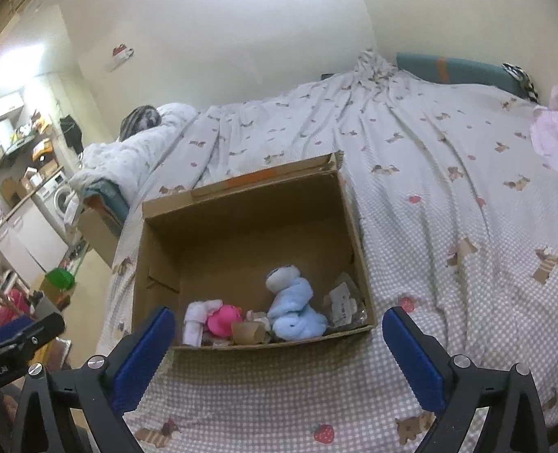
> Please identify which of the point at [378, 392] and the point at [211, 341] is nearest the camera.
the point at [378, 392]
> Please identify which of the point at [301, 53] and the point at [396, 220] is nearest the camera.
the point at [396, 220]
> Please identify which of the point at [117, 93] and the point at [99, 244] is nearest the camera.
the point at [99, 244]
